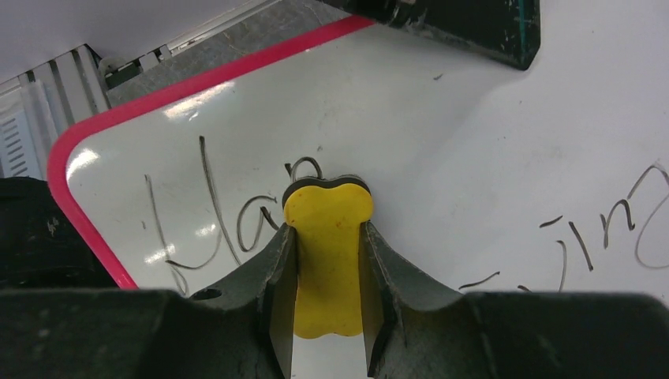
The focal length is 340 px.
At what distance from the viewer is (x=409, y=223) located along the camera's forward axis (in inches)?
6.53

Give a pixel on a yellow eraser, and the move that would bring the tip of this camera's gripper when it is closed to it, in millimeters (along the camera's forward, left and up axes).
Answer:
[327,207], offset (-13, 0, 10)

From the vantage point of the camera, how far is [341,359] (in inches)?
7.07

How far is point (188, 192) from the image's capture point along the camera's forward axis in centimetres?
14.2

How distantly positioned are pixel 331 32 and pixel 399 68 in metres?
0.03

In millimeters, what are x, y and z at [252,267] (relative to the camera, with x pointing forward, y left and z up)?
(94, 22, -21)

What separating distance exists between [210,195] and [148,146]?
30mm

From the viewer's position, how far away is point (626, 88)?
16.4 cm

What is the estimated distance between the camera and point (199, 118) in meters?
0.13

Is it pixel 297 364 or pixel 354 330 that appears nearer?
pixel 354 330

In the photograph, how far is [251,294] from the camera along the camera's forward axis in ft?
0.24

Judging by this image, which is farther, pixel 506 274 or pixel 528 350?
pixel 506 274

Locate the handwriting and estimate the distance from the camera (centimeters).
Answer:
[215, 203], 14.6 centimeters

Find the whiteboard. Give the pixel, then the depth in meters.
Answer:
(442, 134), 0.155 meters

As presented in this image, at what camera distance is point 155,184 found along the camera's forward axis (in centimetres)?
13.9

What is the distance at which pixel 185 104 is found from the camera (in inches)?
5.19

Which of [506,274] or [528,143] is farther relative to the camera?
[506,274]

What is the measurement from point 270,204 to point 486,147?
104mm

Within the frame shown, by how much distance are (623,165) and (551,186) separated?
1.68 inches

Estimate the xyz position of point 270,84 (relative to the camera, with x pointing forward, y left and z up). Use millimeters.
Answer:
(136, 25, 42)
